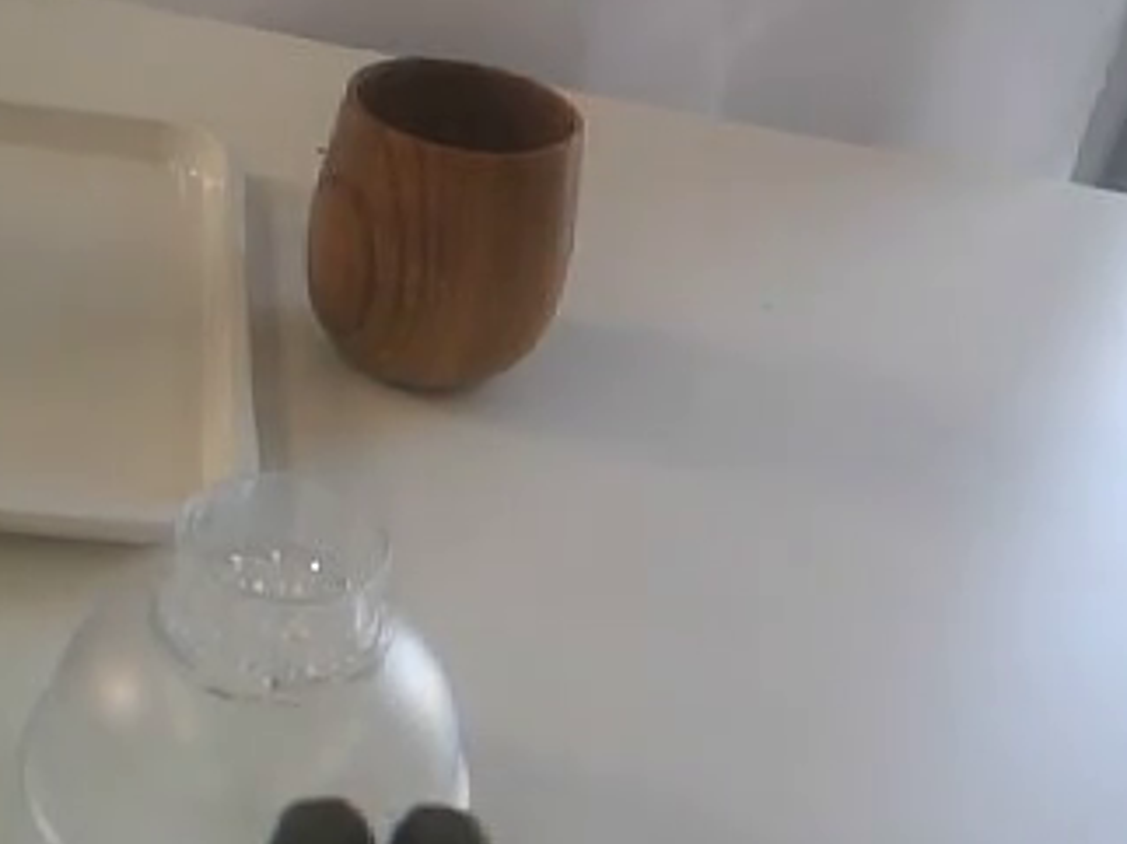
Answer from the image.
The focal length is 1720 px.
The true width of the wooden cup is 7 centimeters.
